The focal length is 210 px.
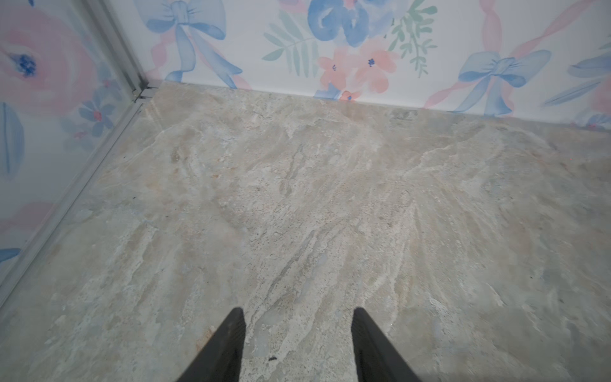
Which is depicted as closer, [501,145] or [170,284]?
[170,284]

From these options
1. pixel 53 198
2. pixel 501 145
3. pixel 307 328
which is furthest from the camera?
pixel 501 145

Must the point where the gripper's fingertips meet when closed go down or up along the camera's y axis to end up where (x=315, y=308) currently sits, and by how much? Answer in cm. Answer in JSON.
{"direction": "down", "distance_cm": 6.2}

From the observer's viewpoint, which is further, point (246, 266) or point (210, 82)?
point (210, 82)

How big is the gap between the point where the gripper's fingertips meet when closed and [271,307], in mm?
149

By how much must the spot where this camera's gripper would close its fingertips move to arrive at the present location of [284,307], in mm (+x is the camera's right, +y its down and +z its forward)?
(-16, 61, 133)

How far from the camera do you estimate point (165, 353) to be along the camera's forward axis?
0.199 meters

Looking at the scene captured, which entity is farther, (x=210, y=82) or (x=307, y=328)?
(x=210, y=82)

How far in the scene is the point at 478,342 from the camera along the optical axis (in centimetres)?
22.5

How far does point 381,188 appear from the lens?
321mm

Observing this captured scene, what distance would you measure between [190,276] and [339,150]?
0.268 m

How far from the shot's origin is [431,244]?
0.280m

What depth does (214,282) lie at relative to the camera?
234 millimetres

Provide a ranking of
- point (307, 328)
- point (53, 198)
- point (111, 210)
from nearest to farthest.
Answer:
point (307, 328)
point (111, 210)
point (53, 198)

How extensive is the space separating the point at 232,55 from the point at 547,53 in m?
0.564

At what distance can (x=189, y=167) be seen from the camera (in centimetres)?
31.2

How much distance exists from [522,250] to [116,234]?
514 mm

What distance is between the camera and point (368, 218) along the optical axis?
29.3 centimetres

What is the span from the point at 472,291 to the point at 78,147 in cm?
59.2

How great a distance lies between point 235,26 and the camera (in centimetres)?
36.6

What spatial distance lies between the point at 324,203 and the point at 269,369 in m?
0.183

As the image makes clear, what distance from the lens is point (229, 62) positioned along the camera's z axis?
1.344 feet

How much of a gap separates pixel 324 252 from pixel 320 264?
1.4 centimetres

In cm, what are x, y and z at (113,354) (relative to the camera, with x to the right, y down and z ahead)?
(-17.1, 13.6, 19.6)

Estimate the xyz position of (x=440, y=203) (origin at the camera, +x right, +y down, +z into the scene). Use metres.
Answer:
(0.206, 0.012, 0.316)

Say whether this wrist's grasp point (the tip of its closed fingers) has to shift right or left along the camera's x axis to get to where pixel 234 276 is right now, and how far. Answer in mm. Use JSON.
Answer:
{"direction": "left", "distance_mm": 74}

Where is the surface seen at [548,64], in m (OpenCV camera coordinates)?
(0.452, -0.223, 0.393)
